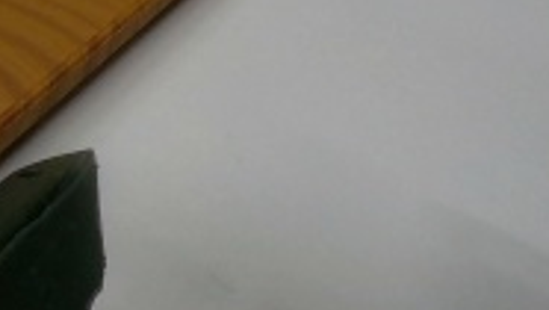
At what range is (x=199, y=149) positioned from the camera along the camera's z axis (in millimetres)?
165

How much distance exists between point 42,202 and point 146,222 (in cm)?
7.2

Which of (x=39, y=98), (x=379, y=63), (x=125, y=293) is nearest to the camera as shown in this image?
(x=125, y=293)

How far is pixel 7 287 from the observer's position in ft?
0.225

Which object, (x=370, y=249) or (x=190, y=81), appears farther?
(x=190, y=81)

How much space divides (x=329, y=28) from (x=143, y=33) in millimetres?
56

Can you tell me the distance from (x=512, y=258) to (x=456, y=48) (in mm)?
71

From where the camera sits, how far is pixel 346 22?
19.8 centimetres

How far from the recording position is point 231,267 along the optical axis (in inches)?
5.65

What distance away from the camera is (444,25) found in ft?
0.648

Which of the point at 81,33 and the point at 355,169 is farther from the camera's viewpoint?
the point at 81,33

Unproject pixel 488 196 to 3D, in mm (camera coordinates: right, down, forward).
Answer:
(53, 10, 157)

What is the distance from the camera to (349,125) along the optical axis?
0.560 feet

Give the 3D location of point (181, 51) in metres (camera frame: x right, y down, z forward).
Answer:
(-0.027, -0.030, 0.188)

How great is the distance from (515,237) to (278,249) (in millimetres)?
56

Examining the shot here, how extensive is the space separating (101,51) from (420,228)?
0.097 meters

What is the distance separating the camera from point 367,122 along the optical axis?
0.172m

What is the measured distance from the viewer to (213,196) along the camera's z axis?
156 millimetres

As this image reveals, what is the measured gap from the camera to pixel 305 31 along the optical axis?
195 millimetres

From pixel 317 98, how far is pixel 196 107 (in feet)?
0.109

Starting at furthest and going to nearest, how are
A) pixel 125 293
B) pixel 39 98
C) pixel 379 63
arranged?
pixel 379 63, pixel 39 98, pixel 125 293

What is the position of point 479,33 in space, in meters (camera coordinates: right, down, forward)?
(0.063, -0.037, 0.195)
